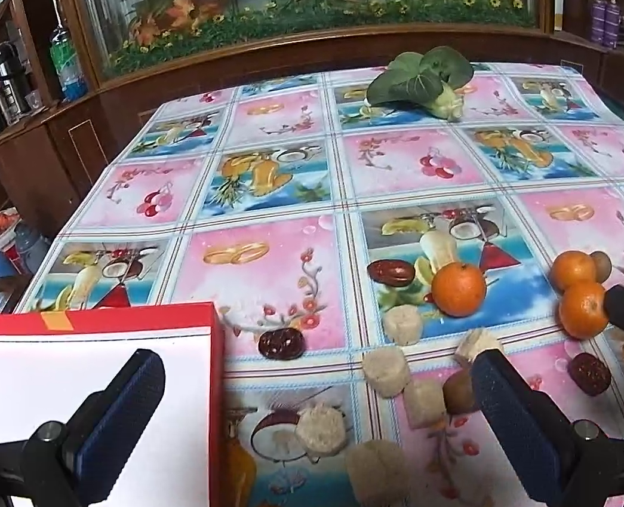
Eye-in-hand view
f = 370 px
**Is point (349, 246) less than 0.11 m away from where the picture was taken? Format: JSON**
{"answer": false}

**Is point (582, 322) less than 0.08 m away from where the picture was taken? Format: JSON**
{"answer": false}

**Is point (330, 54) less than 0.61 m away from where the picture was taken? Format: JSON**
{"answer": false}

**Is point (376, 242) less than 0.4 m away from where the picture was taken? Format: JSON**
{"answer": true}

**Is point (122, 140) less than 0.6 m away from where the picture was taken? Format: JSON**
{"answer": false}

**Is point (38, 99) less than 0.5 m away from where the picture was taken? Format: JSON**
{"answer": false}

